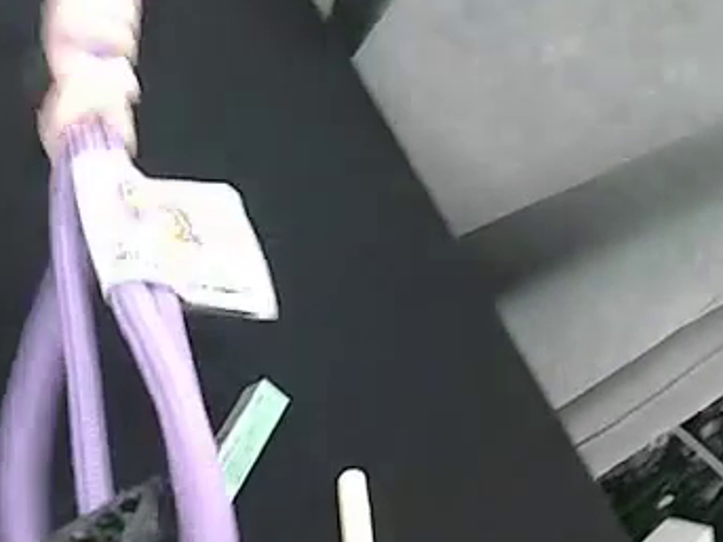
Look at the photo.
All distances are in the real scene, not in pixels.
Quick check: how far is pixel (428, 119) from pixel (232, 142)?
Best guess: 13.8cm.
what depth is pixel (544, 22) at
It's about 51.2cm away.
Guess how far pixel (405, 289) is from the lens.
Estimated at 49.4cm.
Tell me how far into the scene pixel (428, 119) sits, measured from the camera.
Close to 56.1cm.
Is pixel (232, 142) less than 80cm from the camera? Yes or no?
yes
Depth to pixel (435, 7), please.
Depth: 53.4cm.
